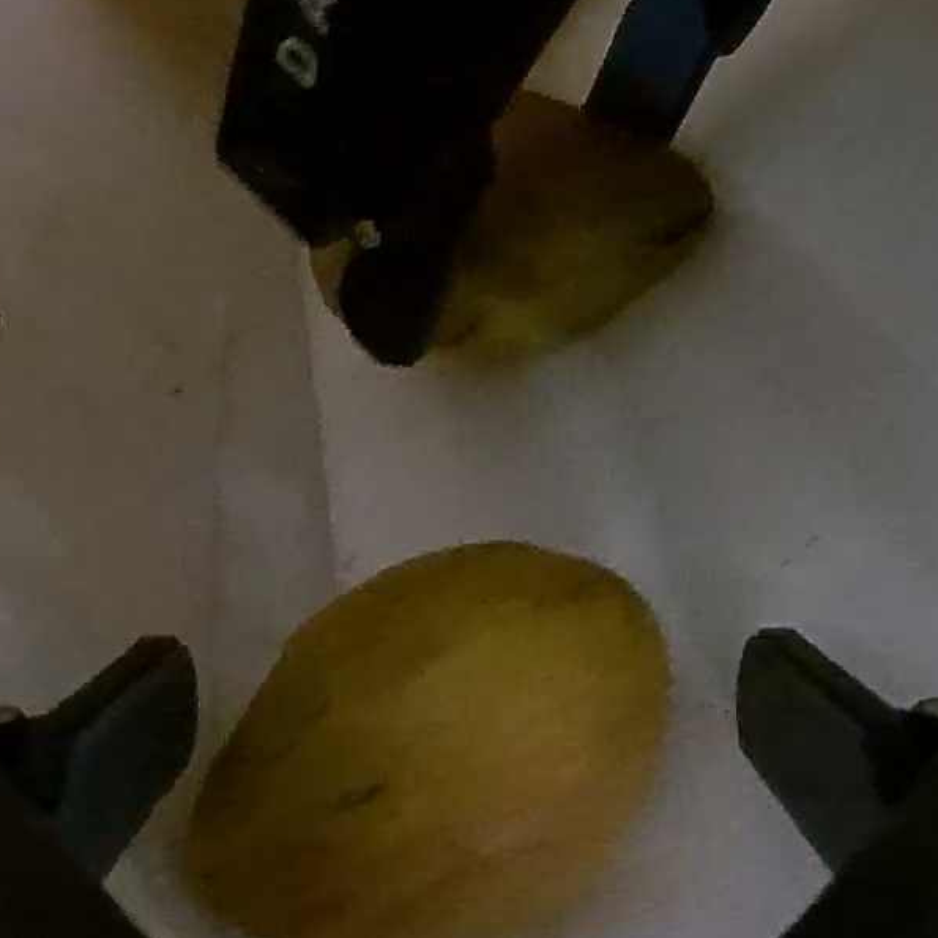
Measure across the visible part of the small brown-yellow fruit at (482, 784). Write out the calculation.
Real span ≈ 5.0 cm
Edge pixels: (279, 660), (607, 861)
Span in pixels = √((607 - 279)² + (861 - 660)²) = 385 px
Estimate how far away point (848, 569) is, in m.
0.162
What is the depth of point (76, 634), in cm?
16.1
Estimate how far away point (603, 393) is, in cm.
21.4
